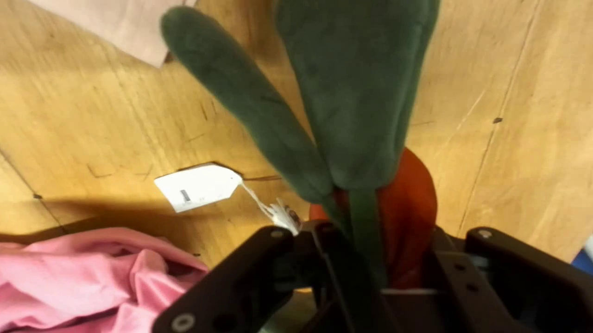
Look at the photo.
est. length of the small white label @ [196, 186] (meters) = 0.052
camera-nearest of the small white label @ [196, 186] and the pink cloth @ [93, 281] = pink cloth
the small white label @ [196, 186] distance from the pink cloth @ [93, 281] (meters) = 0.079
